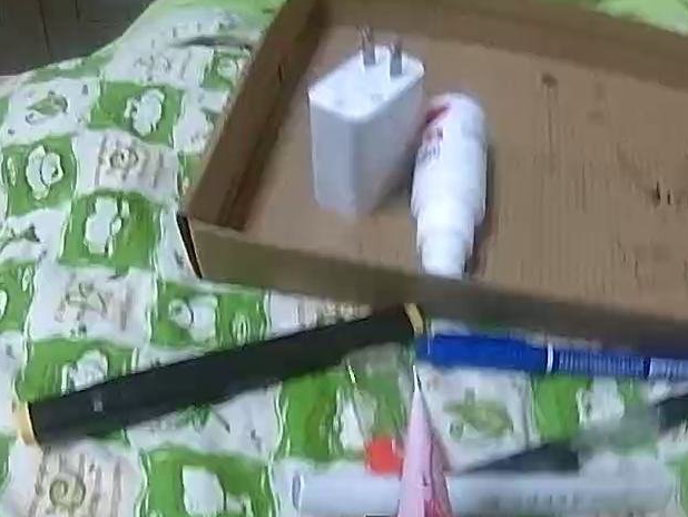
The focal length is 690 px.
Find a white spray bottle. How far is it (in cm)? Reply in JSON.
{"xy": [450, 182], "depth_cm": 26.1}
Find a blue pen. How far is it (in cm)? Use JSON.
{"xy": [589, 360], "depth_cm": 25.1}
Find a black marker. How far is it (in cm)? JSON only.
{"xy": [210, 377], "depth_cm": 21.6}
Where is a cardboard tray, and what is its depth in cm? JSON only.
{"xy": [573, 128], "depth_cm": 33.1}
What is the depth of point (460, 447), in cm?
23.0
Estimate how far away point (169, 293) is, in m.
0.25
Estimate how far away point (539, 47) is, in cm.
36.2
